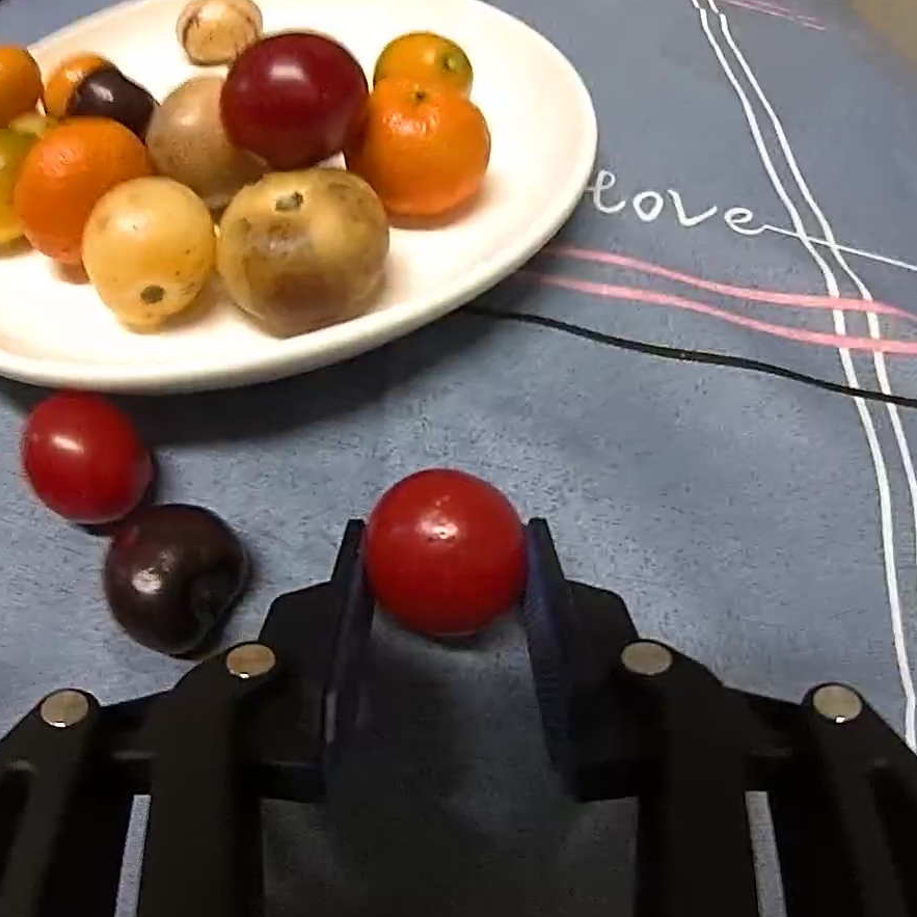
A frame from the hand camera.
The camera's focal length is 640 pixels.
The physical width of the tomato comes out to 1.1 inches.
Of the tomato and the plate, the more remote from the camera is the plate.
